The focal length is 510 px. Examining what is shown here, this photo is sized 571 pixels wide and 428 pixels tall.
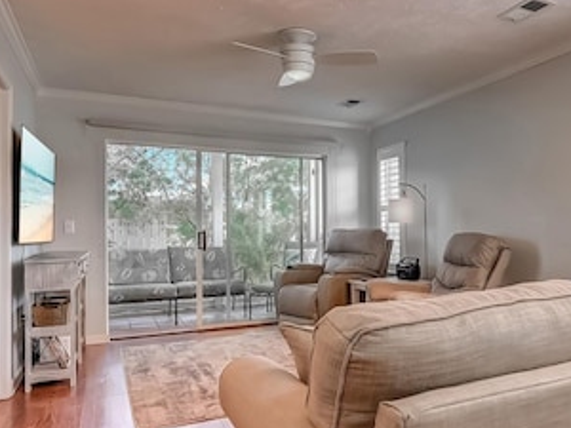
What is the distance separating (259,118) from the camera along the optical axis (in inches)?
234

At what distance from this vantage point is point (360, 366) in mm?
957

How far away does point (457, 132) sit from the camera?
4.73 metres

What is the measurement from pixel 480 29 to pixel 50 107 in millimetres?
3981

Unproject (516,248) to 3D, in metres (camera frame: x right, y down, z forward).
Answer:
(1.89, 0.28, 3.92)

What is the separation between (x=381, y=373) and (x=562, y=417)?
404 mm

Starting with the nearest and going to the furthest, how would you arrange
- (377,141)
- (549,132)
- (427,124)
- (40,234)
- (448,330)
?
(448,330)
(549,132)
(40,234)
(427,124)
(377,141)

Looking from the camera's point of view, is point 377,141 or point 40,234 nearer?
point 40,234

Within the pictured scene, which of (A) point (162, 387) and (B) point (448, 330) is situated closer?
(B) point (448, 330)

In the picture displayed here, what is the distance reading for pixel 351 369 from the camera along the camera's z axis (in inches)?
38.0

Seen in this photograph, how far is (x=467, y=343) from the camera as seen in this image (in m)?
1.00

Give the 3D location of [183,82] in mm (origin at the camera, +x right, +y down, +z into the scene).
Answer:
(-853, -1168, 4902)

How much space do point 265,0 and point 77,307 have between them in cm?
276

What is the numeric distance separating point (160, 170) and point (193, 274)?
116 centimetres

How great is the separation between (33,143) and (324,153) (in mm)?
3131

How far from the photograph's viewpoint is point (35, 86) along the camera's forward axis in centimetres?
505

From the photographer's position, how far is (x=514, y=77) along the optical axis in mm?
3993

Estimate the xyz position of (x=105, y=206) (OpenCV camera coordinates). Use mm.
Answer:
(-1688, -62, 5446)

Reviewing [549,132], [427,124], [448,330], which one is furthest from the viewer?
[427,124]

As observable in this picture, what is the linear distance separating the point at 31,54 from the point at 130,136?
51.8 inches

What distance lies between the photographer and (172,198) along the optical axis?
5.76 metres

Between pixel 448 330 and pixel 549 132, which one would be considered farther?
pixel 549 132

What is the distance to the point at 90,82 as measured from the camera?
198 inches
